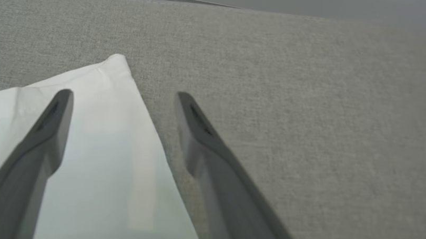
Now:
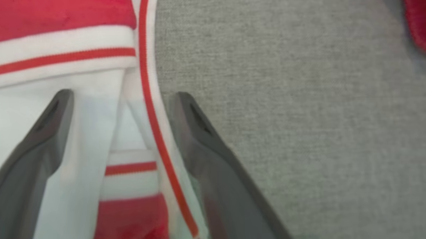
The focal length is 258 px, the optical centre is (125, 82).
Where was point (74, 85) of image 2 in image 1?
moved
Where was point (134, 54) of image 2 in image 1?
moved
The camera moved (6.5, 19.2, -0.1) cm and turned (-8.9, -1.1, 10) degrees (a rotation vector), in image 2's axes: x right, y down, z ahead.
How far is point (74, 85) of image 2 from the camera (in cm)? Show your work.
Match in image 1: it moved, so can't triangulate
Estimated depth ≈ 11.0 cm
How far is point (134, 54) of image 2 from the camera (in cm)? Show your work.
Match in image 1: it moved, so can't triangulate
Estimated depth ≈ 11.0 cm
